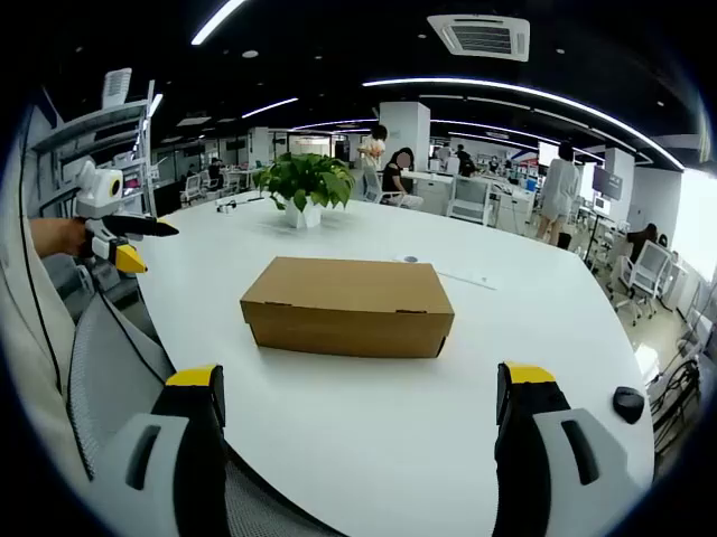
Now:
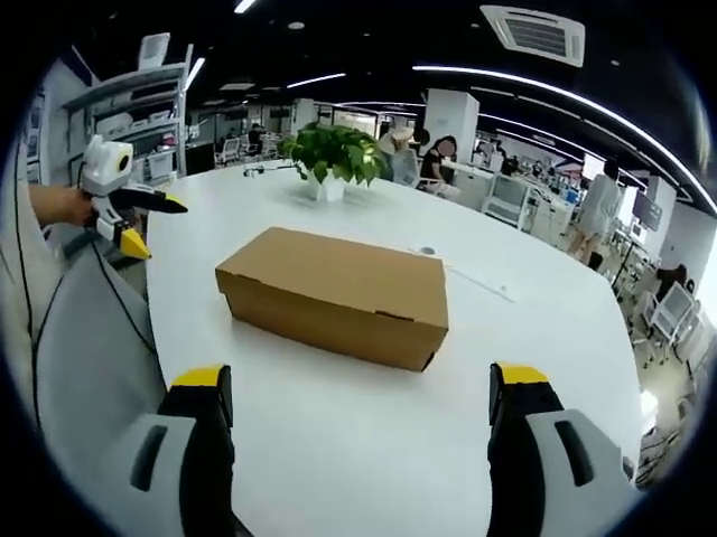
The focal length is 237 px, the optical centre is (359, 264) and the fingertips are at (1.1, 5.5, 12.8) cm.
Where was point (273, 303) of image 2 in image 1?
[301, 323]
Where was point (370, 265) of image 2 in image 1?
[375, 277]
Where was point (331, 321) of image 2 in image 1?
[355, 328]
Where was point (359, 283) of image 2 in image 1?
[372, 292]
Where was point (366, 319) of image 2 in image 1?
[387, 319]
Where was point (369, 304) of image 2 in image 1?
[386, 307]
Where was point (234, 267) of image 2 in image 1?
[259, 297]
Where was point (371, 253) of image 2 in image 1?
[371, 267]
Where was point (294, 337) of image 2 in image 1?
[316, 350]
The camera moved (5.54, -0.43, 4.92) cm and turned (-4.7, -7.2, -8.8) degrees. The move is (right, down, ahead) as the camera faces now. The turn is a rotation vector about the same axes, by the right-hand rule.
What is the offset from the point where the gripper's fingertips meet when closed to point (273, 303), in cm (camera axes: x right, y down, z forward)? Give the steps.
In image 1: (301, 323)
Lens distortion: small
Without the rotation = (301, 323) rotated by (4.7, 7.2, 8.8) degrees = (326, 295)
Parallax in x = 326 - 273 = 53 px
Pixels from centre = 326 - 359 = -33 px
Depth = (focal length · move right - pixels from centre · move ahead) / parallax = (237 · 5.54 - (-33) · 4.92) / 53 = (1312.98 - (-162.36)) / 53 = 1475.34 / 53 = 27.8 cm
Right of the camera ≈ -10.6 cm
Down from the camera ≈ 4.9 cm
Offset = (right, down, depth) - fingertips = (-10.6, 4.9, 27.8) - (1.1, 5.5, 12.8) = (-11.7, -0.6, 15.0) cm
Is that point where the fingertips would close? no
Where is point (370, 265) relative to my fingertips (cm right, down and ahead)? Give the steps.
In image 1: (375, 277)
Lens distortion: small
Without the rotation = (375, 277) rotated by (4.7, 7.2, 8.8) degrees = (404, 262)
Parallax in x = 404 - 370 = 34 px
Pixels from centre = 404 - 359 = 45 px
Depth = (focal length · move right - pixels from centre · move ahead) / parallax = (237 · 5.54 - 45 · 4.92) / 34 = (1312.98 - 221.4) / 34 = 1091.58 / 34 = 32.1 cm
Right of the camera = (x - centre x) · depth / focal length = (370 - 359) · 32.1 / 237 = 1.5 cm
Down from the camera = (y - centre y) · depth / focal length = (265 - 264) · 32.1 / 237 = 0.1 cm
Offset = (right, down, depth) - fingertips = (1.5, 0.1, 32.1) - (1.1, 5.5, 12.8) = (0.4, -5.4, 19.3) cm
Is that point where the fingertips would close? no
